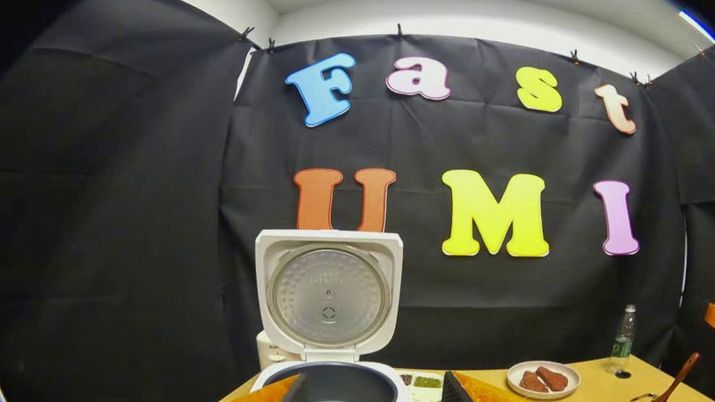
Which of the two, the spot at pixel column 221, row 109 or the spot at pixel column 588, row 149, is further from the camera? The spot at pixel column 221, row 109
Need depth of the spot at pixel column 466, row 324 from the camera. 682 mm
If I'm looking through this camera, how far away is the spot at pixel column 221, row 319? 744 mm
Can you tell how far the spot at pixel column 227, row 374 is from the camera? 691 mm
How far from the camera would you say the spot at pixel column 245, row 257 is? 814 mm
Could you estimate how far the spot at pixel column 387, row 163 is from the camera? 851 mm
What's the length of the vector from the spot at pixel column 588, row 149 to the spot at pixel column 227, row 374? 1455 mm
